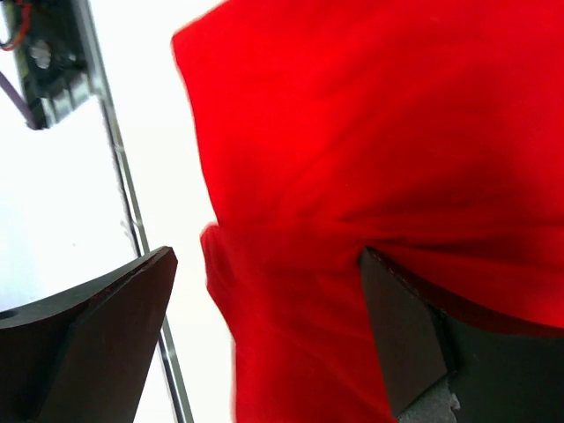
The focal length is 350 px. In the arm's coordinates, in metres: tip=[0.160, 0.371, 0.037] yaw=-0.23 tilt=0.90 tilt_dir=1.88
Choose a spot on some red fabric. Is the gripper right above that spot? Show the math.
Red fabric: at (394, 127)
Where the gripper would land: (284, 249)
Gap right in the picture ≈ 0.047 m
Gap up in the picture ≈ 0.053 m
Picture right, in the arm's axes = (cos(yaw), sin(yaw)) = (cos(-0.23), sin(-0.23)) = (0.974, -0.228)
Picture up, in the arm's axes = (-sin(yaw), cos(yaw)) = (0.228, 0.974)
Move = gap right × picture right + gap up × picture up = 0.047 × (0.974, -0.228) + 0.053 × (0.228, 0.974) = (0.058, 0.041) m
Target = tip + move = (0.160, 0.371) + (0.058, 0.041) = (0.218, 0.412) m
Distance to move = √(0.058² + 0.041²) = 0.071 m
Lined up (within 0.02 m)? 0.071 ≥ 0.02, so no
